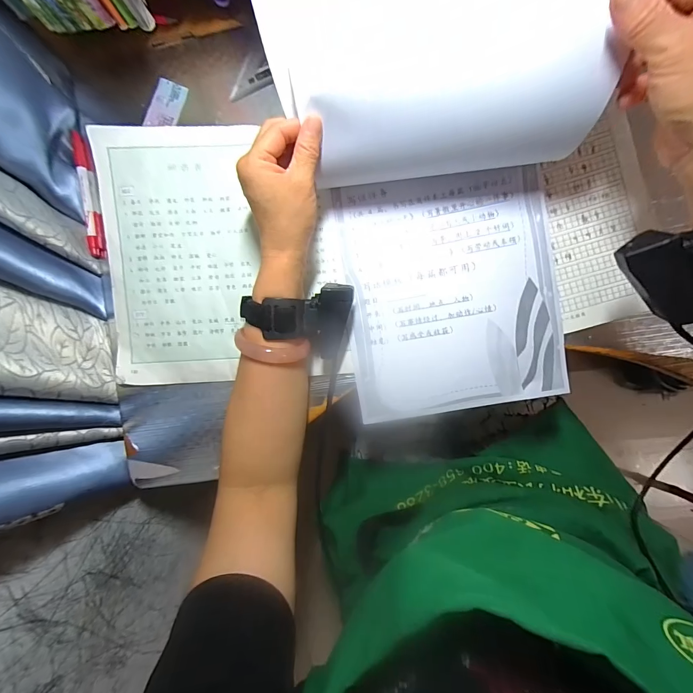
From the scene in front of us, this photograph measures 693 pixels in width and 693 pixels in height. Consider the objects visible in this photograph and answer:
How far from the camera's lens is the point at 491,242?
323 millimetres

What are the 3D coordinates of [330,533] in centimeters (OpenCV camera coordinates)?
(-2.2, 24.9, 43.5)

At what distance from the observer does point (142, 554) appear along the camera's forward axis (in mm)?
408

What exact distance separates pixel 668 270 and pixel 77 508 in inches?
22.34

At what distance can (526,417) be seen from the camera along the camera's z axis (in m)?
0.442

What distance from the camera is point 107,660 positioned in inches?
13.48

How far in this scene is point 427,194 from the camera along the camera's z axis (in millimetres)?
332

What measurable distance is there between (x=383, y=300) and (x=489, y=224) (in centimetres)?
12.7

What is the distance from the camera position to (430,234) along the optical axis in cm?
33.0

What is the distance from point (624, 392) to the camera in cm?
86.5

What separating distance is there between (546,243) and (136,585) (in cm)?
59.7

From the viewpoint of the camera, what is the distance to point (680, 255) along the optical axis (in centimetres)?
22.7

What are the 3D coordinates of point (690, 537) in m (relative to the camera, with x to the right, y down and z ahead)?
(0.883, 0.489, 0.836)

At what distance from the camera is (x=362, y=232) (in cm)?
34.1

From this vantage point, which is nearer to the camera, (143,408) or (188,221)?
(188,221)

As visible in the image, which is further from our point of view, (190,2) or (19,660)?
(190,2)

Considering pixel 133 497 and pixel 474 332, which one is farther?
pixel 133 497

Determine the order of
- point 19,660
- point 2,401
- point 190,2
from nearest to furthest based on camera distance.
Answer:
1. point 2,401
2. point 19,660
3. point 190,2

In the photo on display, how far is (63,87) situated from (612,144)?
1.904ft

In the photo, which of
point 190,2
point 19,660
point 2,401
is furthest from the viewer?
point 190,2

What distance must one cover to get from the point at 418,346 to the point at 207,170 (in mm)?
283

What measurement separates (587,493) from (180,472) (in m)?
0.475

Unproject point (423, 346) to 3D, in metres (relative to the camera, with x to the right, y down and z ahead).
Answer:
(0.080, 0.000, 0.337)
